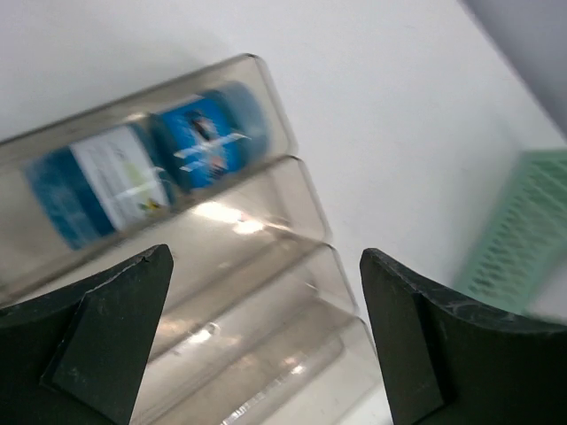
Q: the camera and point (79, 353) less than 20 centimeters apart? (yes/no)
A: yes
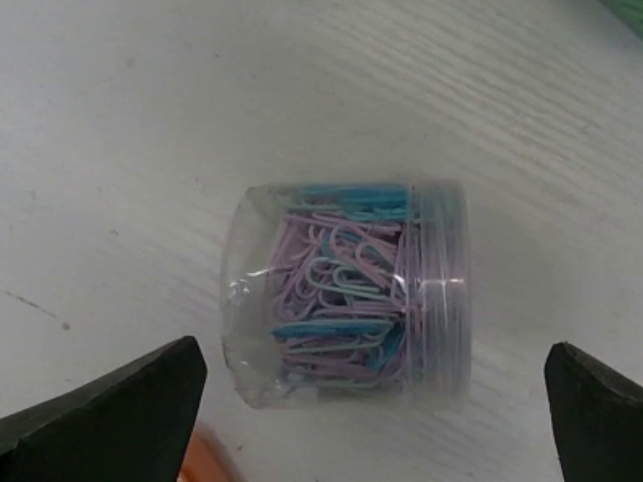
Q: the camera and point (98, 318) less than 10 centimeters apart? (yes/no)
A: no
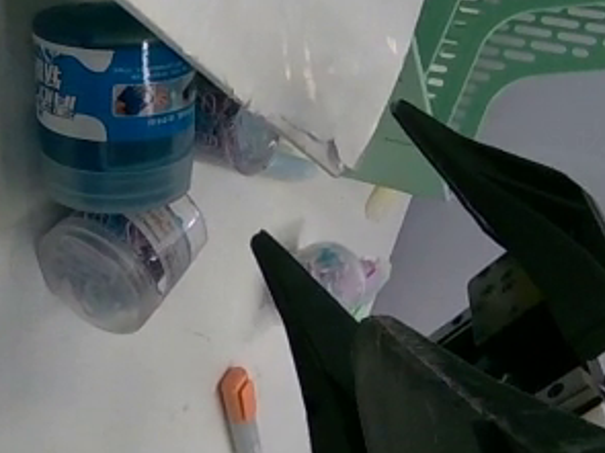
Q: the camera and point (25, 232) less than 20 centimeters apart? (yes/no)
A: no
